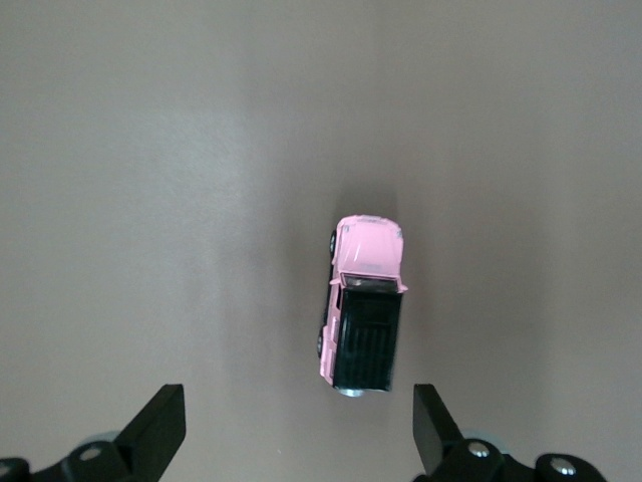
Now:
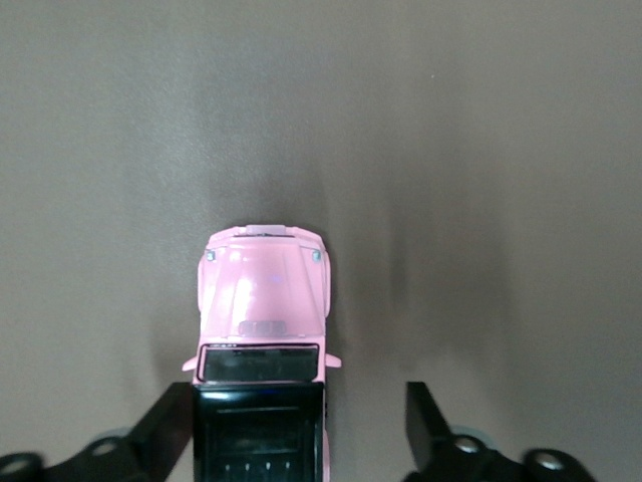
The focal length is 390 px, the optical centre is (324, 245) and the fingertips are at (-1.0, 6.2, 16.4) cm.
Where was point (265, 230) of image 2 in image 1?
[371, 219]
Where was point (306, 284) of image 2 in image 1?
[392, 249]
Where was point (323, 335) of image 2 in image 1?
[399, 274]
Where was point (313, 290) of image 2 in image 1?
[395, 252]
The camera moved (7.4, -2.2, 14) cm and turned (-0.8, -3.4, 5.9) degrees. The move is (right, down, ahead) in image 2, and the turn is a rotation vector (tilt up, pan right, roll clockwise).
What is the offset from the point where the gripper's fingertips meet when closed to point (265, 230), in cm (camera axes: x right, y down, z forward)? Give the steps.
In image 1: (371, 219)
Lens distortion: small
With the camera's turn undone = (371, 219) rotated by (0.8, 3.4, -5.9) degrees = (391, 207)
Parallax in x = 391 − 265 = 126 px
Pixels from centre = 391 − 324 = 67 px
Depth = (focal length × move right − pixels from centre × move ahead) ÷ parallax = (390 × 7.4 − 67 × 14) ÷ 126 = (2886 − 938) ÷ 126 = 1948 ÷ 126 = 15.5 cm
Right of the camera = (x − centre x) × depth ÷ focal length = (265 − 324) × 15.5 ÷ 390 = -2.3 cm
Down from the camera = (y − centre y) × depth ÷ focal length = (230 − 245) × 15.5 ÷ 390 = -0.6 cm
From the fingertips = (right, down, depth) − fingertips = (-2.3, -0.6, 15.5) − (-1.0, 6.2, 16.4) = (-1.3, -6.8, -0.9) cm
Between the fingers? no
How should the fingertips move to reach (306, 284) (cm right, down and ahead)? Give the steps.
In image 1: (392, 249)
Lens distortion: small
With the camera's turn undone = (392, 249) rotated by (0.8, 3.4, -5.9) degrees = (416, 235)
Parallax in x = 416 − 306 = 110 px
Pixels from centre = 416 − 324 = 92 px
Depth = (focal length × move right − pixels from centre × move ahead) ÷ parallax = (390 × 7.4 − 92 × 14) ÷ 110 = (2886 − 1288) ÷ 110 = 1598 ÷ 110 = 14.5 cm
Right of the camera = (x − centre x) × depth ÷ focal length = (306 − 324) × 14.5 ÷ 390 = -0.7 cm
Down from the camera = (y − centre y) × depth ÷ focal length = (284 − 245) × 14.5 ÷ 390 = 1.4 cm
From the fingertips = (right, down, depth) − fingertips = (-0.7, 1.4, 14.5) − (-1.0, 6.2, 16.4) = (0.3, -4.8, -1.9) cm
Between the fingers? no
